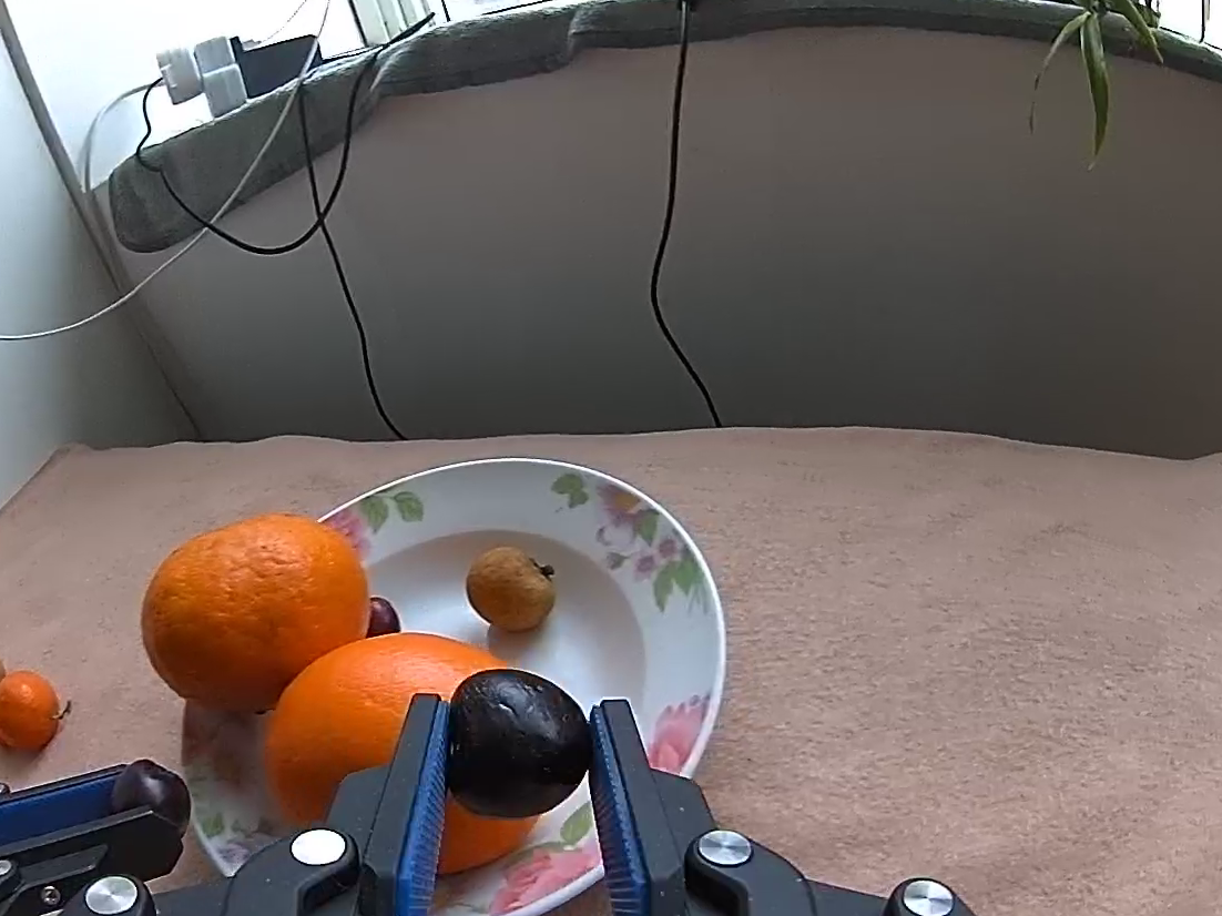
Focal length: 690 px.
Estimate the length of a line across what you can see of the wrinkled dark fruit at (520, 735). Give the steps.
Real size ≈ 2.7 cm
Edge pixels: (519, 820), (521, 671)
Apparent size = √((521 - 519)² + (820 - 671)²) = 149 px
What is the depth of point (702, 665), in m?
0.176
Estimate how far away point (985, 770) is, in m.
0.155
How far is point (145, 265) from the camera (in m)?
0.504
